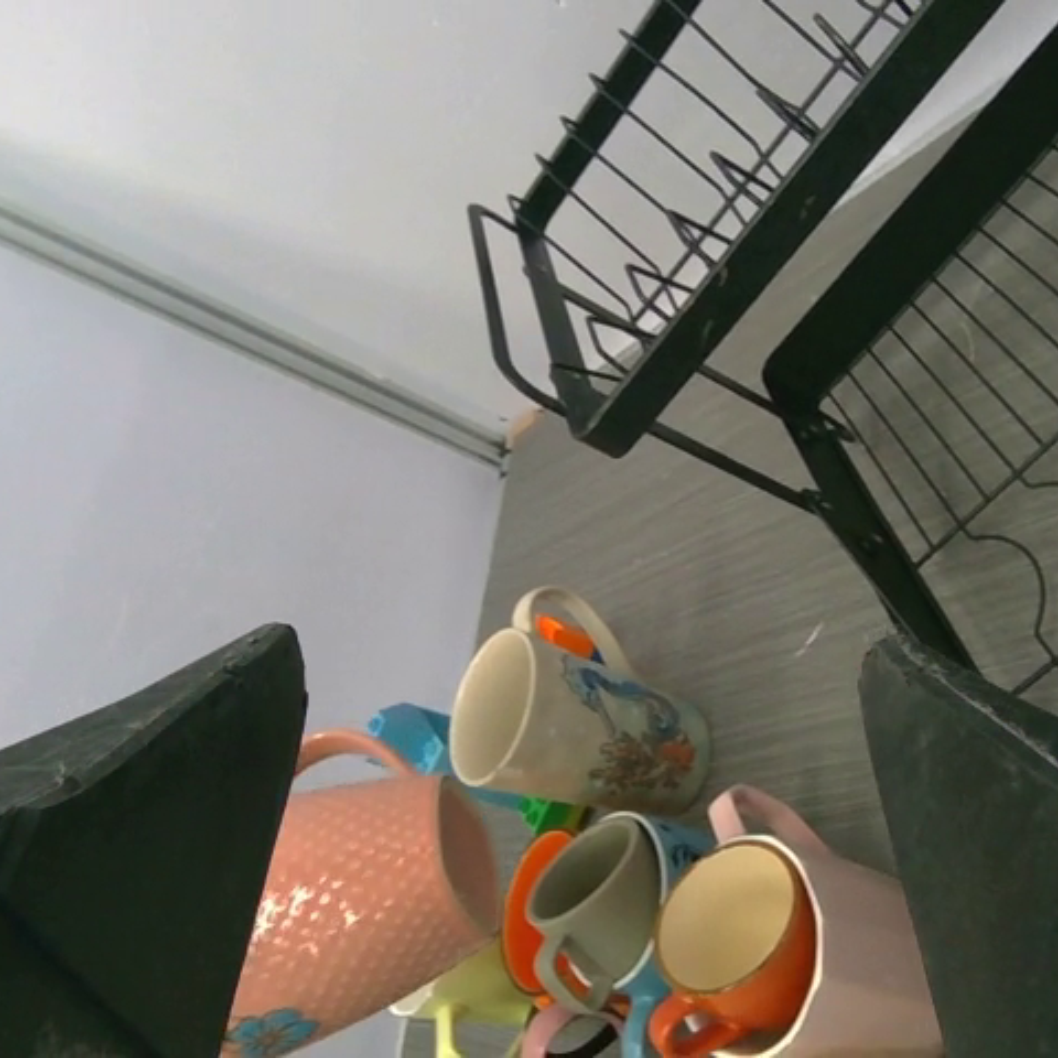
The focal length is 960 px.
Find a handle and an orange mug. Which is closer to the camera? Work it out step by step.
Handle: at (554, 596), depth ≈ 62.6 cm
Orange mug: at (737, 926), depth ≈ 35.8 cm
Compare the depths: 35.8 < 62.6
Closer: orange mug
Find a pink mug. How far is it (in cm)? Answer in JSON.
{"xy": [380, 909], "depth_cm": 28.1}
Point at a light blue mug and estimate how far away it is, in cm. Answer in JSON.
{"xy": [607, 882], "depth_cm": 42.8}
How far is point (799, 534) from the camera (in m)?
0.60
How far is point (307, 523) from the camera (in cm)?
93.9
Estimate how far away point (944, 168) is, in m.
0.51
